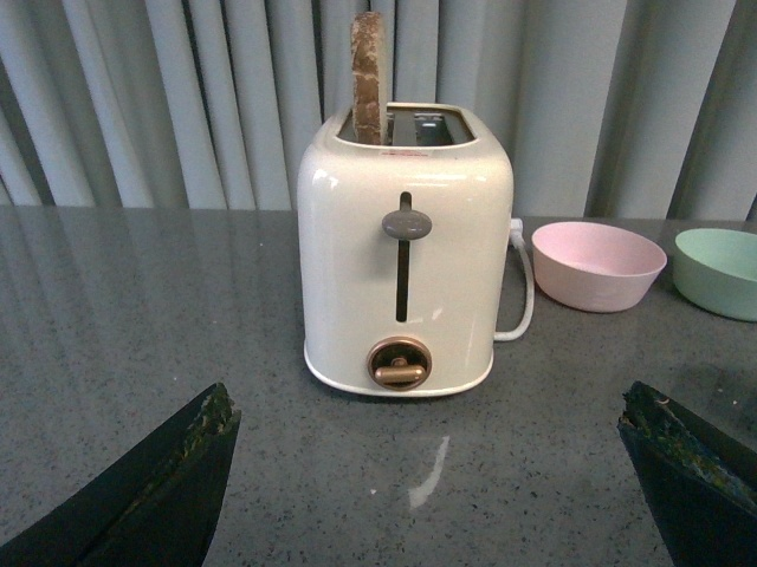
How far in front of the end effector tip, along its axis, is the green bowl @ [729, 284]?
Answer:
269 mm
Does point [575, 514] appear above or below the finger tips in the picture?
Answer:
below
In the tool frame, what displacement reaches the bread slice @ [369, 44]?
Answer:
left by 14 mm; up by 56 mm; forward by 243 mm
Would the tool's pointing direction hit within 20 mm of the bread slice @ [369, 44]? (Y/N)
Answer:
N
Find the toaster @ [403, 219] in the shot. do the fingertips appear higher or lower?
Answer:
lower
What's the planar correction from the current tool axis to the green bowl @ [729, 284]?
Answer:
right by 290 mm; down by 125 mm
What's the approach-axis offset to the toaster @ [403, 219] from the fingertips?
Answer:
137 mm
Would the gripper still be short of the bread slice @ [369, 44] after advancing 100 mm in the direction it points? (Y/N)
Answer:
Y
